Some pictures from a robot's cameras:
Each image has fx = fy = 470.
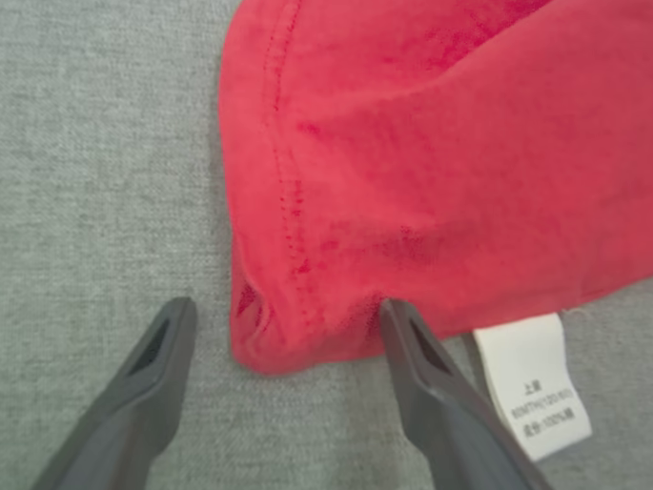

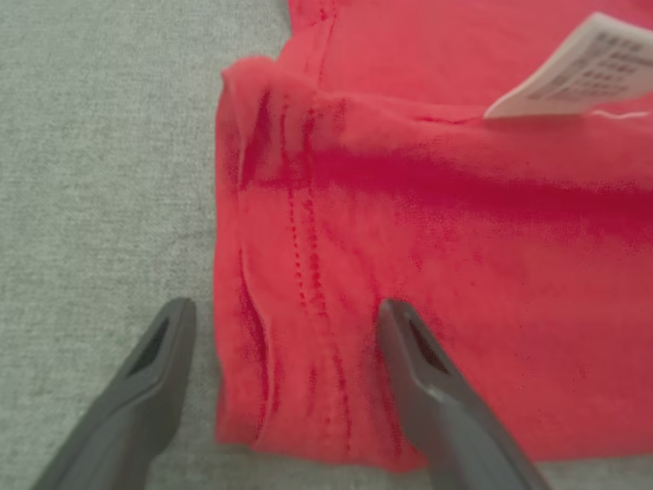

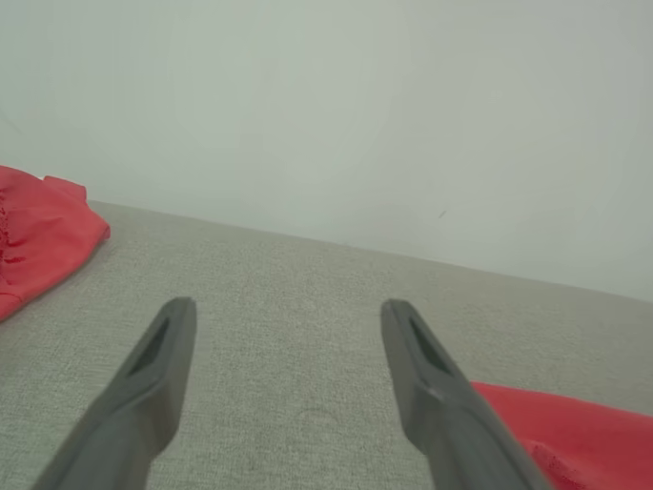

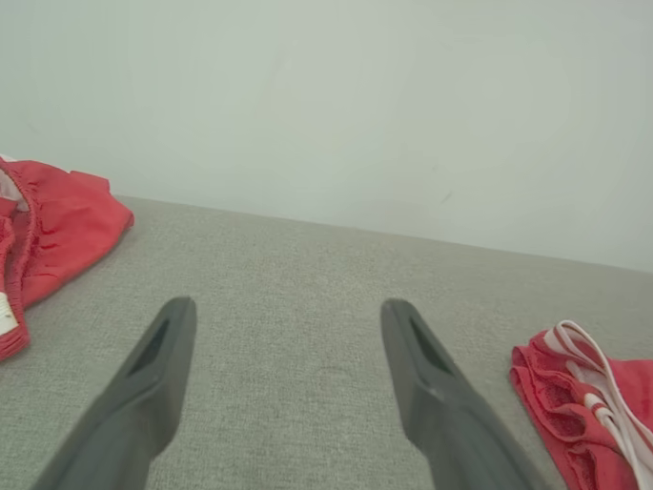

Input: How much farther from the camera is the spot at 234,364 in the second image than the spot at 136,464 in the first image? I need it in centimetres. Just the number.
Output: 2.3
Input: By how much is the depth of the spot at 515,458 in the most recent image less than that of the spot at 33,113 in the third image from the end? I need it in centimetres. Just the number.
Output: 6.4
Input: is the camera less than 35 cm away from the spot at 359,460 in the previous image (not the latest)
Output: yes
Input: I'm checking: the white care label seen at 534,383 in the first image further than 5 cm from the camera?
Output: yes
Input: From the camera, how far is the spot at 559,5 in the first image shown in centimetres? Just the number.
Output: 14.0
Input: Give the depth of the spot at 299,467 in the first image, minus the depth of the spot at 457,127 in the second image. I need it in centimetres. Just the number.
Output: -2.5
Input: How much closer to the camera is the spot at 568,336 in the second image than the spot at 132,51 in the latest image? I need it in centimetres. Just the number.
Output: 44.8
